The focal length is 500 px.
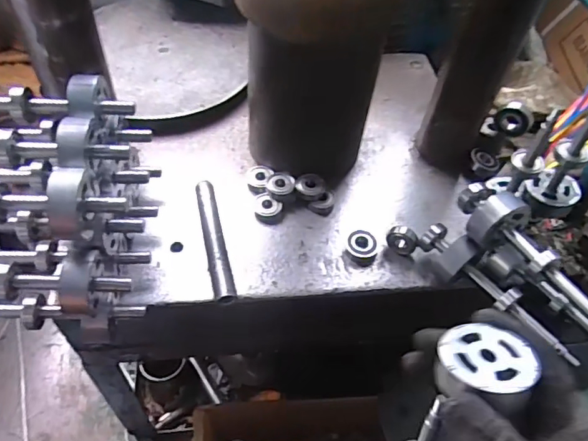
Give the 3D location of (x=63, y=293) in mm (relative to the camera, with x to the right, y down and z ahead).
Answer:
(-167, 53, 356)

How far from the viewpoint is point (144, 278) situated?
1.562 ft

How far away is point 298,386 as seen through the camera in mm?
813

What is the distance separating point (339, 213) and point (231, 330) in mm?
383

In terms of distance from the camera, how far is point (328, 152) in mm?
518

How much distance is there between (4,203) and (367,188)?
36.1 centimetres

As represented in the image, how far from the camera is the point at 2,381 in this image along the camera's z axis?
842mm

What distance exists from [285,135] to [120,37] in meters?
0.319

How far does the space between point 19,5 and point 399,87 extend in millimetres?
463

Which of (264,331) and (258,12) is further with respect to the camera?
(264,331)

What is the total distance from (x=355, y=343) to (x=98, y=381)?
404 millimetres

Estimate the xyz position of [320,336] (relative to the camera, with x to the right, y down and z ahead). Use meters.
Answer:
(0.044, 0.193, 0.826)

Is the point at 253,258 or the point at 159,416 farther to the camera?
the point at 159,416

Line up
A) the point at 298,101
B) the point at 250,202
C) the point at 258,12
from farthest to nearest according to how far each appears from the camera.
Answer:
1. the point at 250,202
2. the point at 298,101
3. the point at 258,12

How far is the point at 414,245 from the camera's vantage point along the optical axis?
49.2 centimetres

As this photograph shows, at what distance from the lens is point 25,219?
395 mm

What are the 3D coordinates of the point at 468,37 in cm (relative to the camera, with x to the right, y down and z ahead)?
(17.1, -17.9, 49.7)

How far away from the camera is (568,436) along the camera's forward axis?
0.278 meters

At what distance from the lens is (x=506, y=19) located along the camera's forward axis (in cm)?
47.0

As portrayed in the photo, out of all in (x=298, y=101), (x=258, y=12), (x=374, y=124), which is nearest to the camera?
(x=258, y=12)

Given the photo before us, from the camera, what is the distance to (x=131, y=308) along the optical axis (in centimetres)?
43.1

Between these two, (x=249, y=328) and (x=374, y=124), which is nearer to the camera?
(x=374, y=124)

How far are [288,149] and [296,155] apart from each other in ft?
0.042
